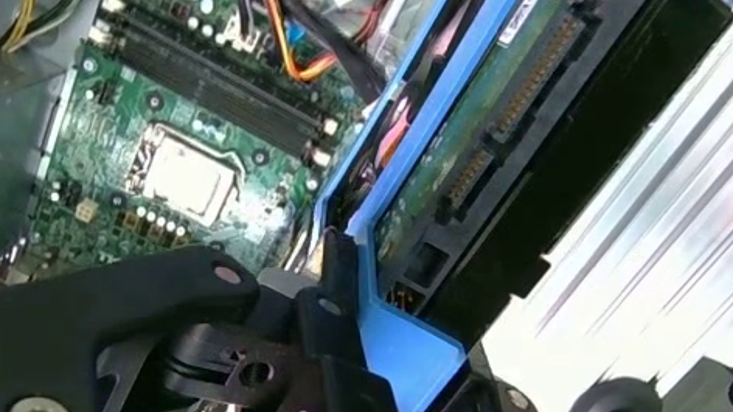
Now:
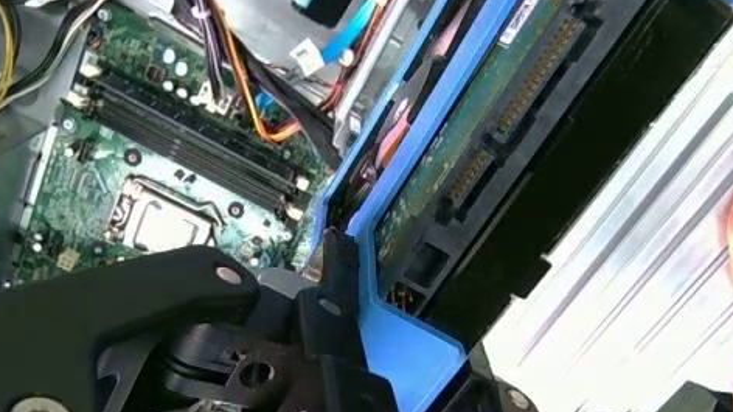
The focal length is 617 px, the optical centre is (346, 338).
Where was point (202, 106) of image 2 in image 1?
[228, 44]
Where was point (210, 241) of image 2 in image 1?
[232, 193]
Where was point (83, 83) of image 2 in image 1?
[105, 18]
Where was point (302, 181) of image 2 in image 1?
[330, 123]
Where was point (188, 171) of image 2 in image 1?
[212, 115]
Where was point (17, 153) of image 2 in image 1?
[36, 93]
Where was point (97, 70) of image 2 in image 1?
[120, 4]
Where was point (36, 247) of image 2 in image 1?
[54, 197]
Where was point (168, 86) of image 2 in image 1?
[193, 23]
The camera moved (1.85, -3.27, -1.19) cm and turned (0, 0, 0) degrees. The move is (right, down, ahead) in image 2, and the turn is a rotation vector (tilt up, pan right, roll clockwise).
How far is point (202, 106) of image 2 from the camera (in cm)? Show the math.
In image 1: (228, 44)
Lens distortion: small
Without the rotation = (228, 44) rotated by (0, 0, 0) degrees = (228, 44)
Disparity in y = 44 - 106 = -62 px
Pixels from centre = 44 - 338 = -294 px
Depth = (focal length * move down - pixels from centre * move ahead) / disparity = (617 * (-3.27) - (-294) * (-1.19)) / (-62) = (-2017.59 - 349.86) / (-62) = -2367.45 / (-62) = 38.2 cm
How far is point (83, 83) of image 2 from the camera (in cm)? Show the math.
In image 1: (105, 18)
Lens distortion: small
Without the rotation = (105, 18) rotated by (0, 0, 0) degrees = (105, 18)
Disparity in y = 18 - 83 = -65 px
Pixels from centre = 18 - 338 = -320 px
Depth = (focal length * move down - pixels from centre * move ahead) / disparity = (617 * (-3.27) - (-320) * (-1.19)) / (-65) = (-2017.59 - 380.8) / (-65) = -2398.39 / (-65) = 36.9 cm
